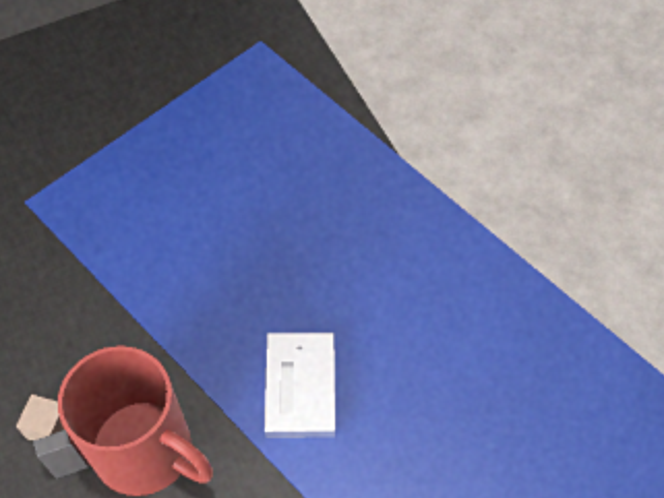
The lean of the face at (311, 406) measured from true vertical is 90 deg.
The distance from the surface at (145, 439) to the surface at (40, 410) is 0.137 meters.
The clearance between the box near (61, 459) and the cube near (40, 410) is 0.011 meters.
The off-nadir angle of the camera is 32 deg.
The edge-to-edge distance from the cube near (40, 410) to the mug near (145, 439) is 0.024 meters.
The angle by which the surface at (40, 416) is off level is 0 deg.
